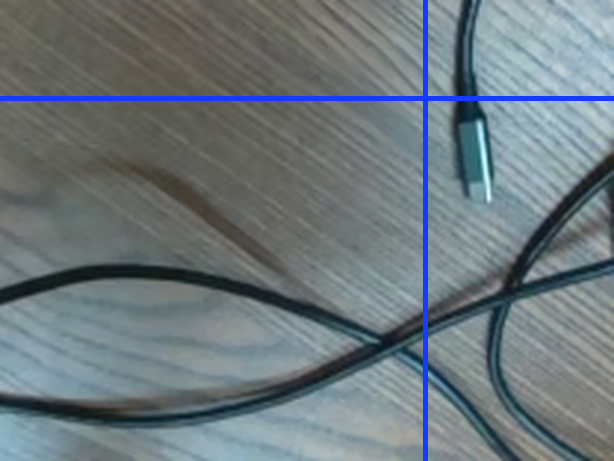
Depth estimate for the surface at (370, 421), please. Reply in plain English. Approximately 359 millimetres.
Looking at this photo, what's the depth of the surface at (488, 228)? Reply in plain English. Roughly 342 millimetres from the viewpoint.
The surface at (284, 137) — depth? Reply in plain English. The surface at (284, 137) sits about 337 millimetres away.
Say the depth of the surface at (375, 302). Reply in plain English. The camera is 349 millimetres from the surface at (375, 302).
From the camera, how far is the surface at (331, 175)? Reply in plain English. Approximately 340 millimetres.
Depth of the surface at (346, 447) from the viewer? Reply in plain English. About 362 millimetres.
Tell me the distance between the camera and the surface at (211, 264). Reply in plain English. I'd estimate 348 millimetres.
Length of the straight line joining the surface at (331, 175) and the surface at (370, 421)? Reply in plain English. About 94 millimetres.
